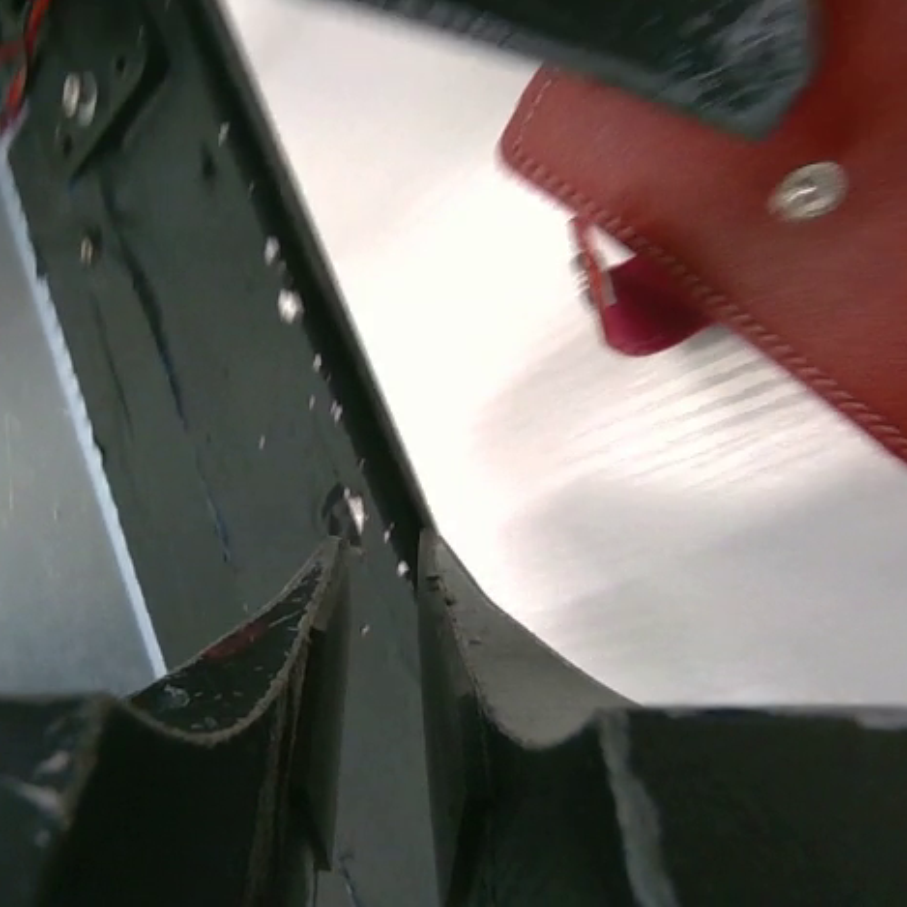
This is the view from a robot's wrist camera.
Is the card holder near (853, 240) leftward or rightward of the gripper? right
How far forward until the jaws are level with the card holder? 25 millimetres
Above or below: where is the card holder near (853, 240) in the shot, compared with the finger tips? above
